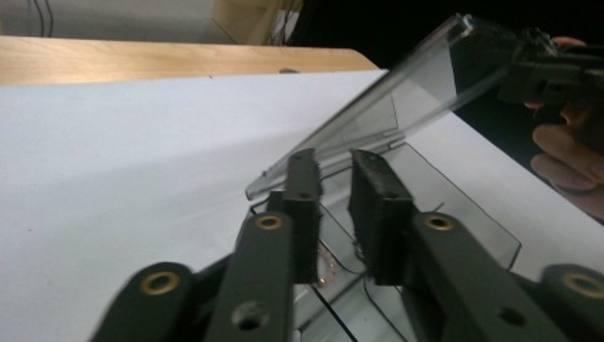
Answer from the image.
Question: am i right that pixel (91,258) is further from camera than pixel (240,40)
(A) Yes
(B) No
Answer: B

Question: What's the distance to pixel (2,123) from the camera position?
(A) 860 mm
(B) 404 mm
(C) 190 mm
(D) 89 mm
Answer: C

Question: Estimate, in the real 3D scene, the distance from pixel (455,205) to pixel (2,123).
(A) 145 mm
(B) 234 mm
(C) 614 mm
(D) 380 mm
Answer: D

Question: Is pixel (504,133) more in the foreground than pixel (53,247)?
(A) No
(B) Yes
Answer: A

